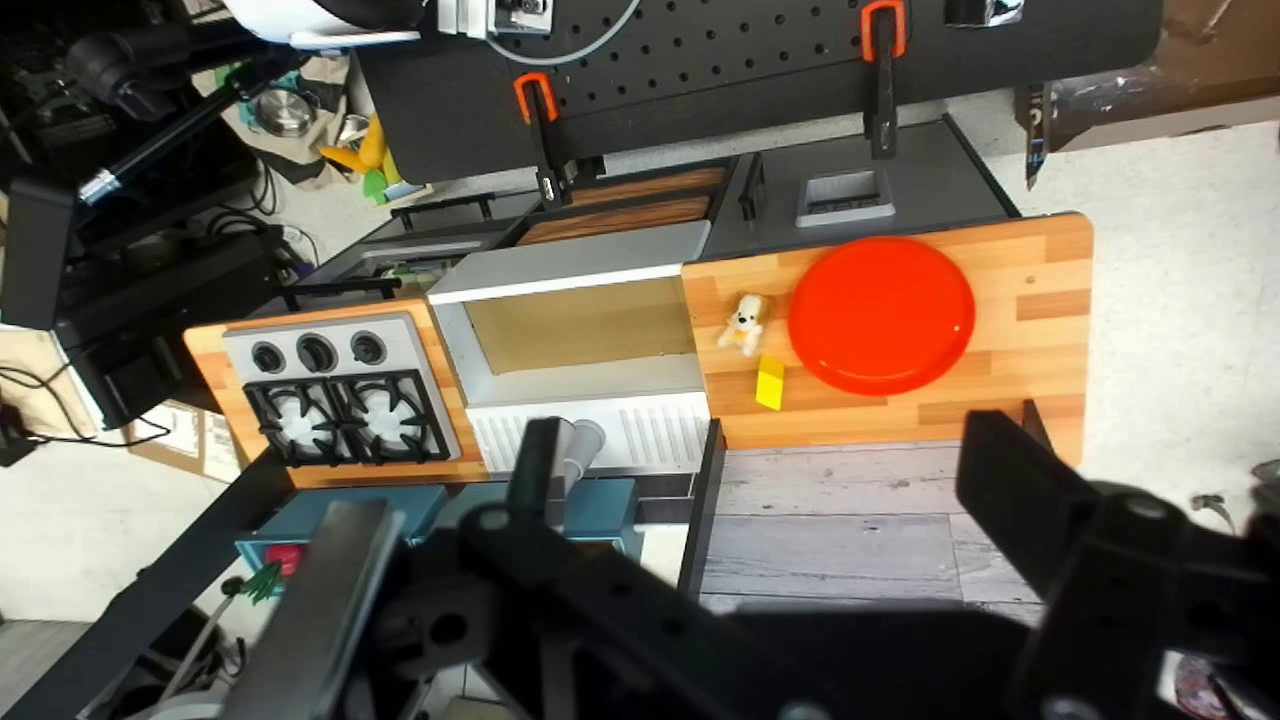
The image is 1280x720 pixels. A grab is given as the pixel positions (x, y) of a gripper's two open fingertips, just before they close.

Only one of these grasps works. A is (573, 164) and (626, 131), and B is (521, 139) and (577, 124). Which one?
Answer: B

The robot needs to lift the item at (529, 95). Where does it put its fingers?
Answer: [[521, 139], [573, 137]]

